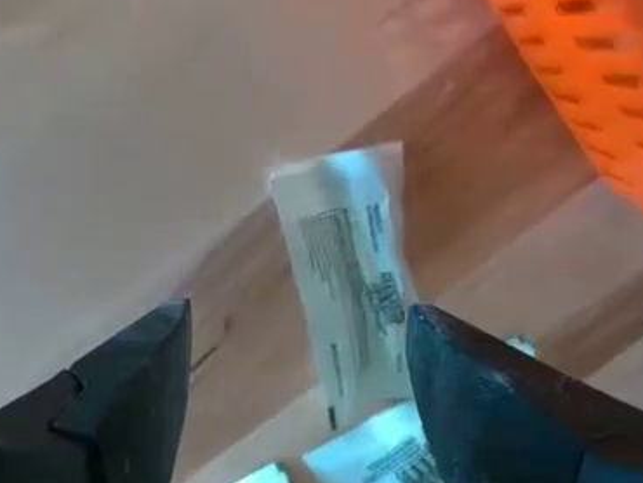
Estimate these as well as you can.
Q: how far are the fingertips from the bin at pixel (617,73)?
About 2.7 inches straight-line.
